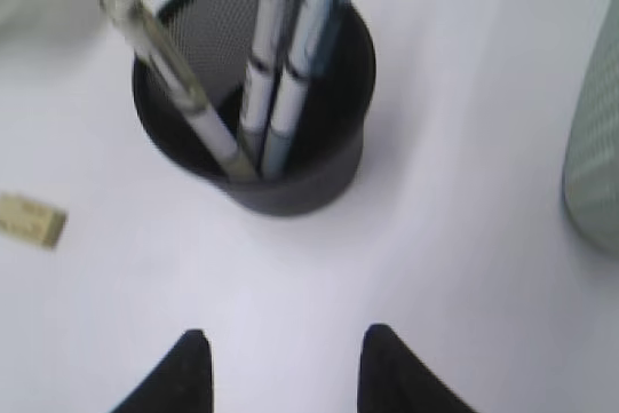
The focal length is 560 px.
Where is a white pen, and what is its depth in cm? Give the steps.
Location: (143, 31)
Opposite edges: (168, 96), (195, 76)
Size in the image = sqrt((195 - 168)^2 + (96 - 76)^2) = 34 px
Real size: about 1.2 cm
Distance from the camera = focal length * real size / size in the image = 560 * 1.2 / 34 = 19.8 cm
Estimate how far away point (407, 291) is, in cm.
26.4
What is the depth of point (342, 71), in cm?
23.3
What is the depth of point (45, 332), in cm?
28.3
